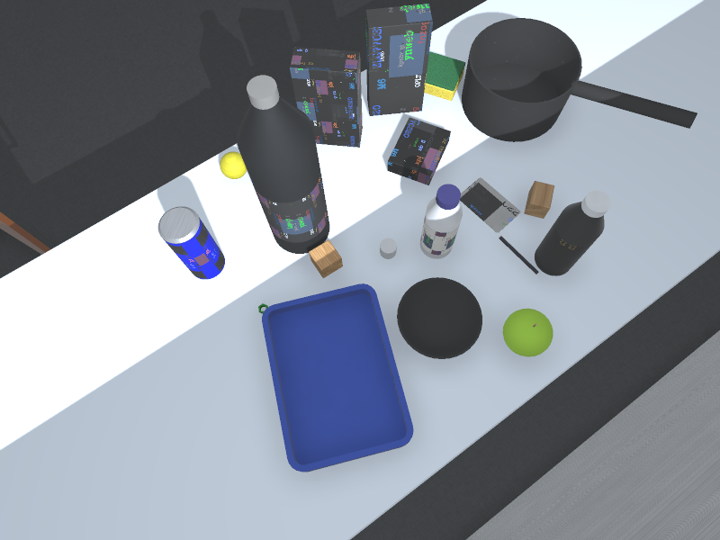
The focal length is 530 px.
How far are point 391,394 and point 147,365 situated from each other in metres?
0.342

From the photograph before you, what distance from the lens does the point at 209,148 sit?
1.708 m

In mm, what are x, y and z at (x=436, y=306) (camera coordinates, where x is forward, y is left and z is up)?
(760, -110, -52)

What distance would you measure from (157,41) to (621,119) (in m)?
1.630

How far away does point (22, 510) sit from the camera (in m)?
0.675

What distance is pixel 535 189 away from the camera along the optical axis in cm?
79.3

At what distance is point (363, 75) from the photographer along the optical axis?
928mm

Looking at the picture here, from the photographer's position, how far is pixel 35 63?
6.107ft

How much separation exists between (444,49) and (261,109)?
53.0 centimetres

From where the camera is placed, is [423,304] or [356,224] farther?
[356,224]

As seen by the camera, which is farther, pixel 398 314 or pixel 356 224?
pixel 356 224

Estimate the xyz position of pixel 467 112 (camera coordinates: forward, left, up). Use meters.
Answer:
(0.879, -0.178, 0.260)

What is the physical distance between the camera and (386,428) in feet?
2.293

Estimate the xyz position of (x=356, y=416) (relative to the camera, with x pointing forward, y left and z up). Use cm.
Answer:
(70.6, 0.4, -19.4)

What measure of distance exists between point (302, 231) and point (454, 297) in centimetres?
23.5

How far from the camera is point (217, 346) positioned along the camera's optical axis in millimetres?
750

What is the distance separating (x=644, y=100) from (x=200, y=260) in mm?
664

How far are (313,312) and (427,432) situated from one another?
22.6 cm

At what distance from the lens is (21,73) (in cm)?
184.6

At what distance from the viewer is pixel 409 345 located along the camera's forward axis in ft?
2.352
